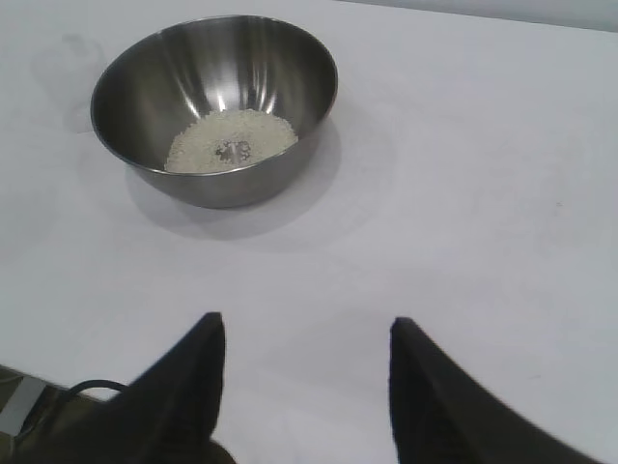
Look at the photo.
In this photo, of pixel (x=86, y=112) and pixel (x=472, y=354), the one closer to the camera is pixel (x=472, y=354).
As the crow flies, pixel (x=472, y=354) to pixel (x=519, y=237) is 4.2 inches.
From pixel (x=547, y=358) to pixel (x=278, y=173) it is 8.8 inches.
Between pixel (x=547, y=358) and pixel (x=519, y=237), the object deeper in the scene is pixel (x=519, y=237).
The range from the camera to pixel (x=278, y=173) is 14.7 inches.
